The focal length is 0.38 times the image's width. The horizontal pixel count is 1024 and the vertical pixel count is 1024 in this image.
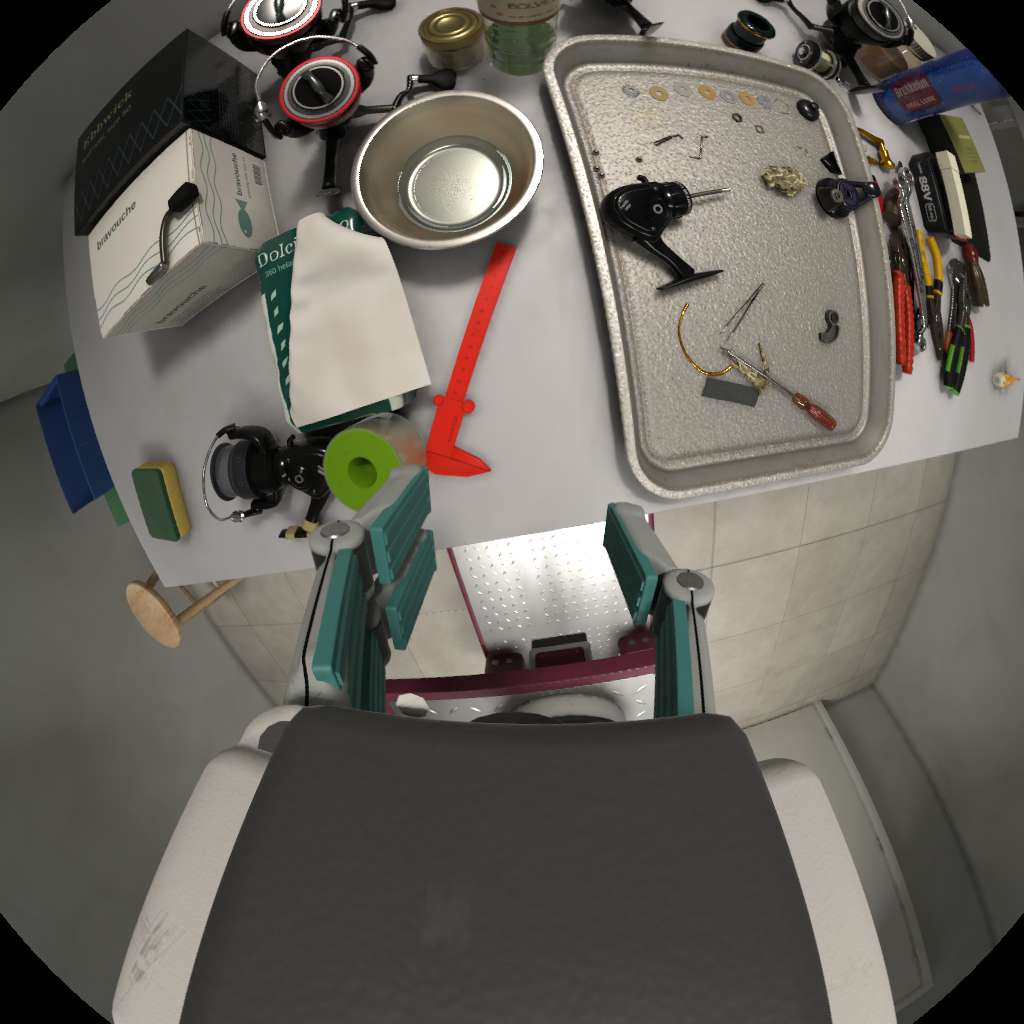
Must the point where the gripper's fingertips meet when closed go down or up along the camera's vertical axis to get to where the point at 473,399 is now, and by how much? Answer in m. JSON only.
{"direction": "up", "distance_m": 0.103}

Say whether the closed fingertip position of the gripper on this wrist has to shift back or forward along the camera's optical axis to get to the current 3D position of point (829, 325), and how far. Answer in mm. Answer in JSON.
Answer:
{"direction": "forward", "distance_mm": 121}

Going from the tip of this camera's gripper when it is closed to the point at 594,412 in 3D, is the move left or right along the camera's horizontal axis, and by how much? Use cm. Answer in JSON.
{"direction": "right", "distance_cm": 6.6}

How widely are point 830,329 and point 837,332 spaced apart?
0.011 metres

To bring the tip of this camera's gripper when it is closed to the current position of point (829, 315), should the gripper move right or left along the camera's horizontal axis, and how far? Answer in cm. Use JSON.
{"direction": "right", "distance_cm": 29.1}

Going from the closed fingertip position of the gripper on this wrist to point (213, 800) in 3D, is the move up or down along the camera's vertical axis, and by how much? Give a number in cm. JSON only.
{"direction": "down", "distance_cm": 2.2}

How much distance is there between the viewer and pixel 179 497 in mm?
355

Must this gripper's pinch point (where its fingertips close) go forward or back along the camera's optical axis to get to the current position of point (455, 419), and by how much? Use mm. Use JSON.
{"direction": "forward", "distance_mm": 182}

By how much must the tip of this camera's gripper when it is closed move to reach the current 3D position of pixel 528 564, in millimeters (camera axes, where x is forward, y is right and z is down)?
(870, 40, 124)

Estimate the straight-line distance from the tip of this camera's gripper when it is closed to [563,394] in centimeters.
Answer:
20.9

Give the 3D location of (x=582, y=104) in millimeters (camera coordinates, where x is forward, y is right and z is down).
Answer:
(189, 57, -329)

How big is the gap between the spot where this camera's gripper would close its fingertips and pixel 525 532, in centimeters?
23.3

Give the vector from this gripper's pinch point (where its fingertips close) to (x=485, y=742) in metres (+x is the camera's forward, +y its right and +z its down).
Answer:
(-0.112, -0.004, 0.003)

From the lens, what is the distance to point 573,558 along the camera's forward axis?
3.248ft

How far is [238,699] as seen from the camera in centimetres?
156.5

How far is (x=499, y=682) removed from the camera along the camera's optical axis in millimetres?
411

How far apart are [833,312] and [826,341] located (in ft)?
0.103

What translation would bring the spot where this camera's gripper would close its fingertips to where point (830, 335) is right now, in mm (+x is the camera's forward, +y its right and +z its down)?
(125, 299, -178)

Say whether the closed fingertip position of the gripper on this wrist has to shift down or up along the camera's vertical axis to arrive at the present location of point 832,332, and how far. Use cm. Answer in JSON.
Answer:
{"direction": "up", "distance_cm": 18.1}

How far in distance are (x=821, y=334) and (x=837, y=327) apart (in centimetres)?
2.4
